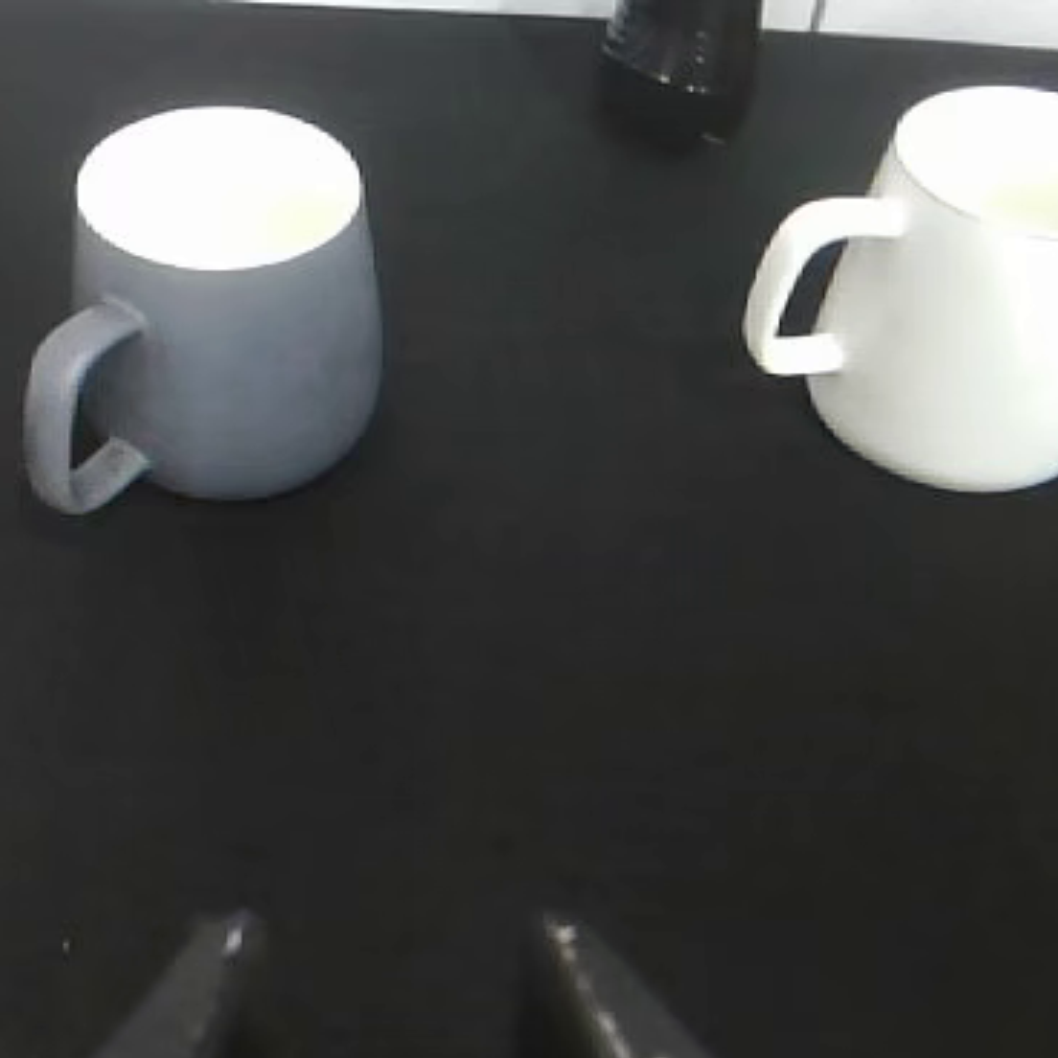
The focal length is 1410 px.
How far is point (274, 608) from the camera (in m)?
0.375
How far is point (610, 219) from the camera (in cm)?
51.9
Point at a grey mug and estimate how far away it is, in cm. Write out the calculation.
Location: (211, 314)
Endpoints: (202, 107), (202, 498)
Apparent size = 498 − 107 = 391 px
Real size ≈ 10.3 cm
Depth = focal length × real size / apparent size = 1410 × 10.3 / 391 = 37.1 cm
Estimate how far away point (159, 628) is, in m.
0.369
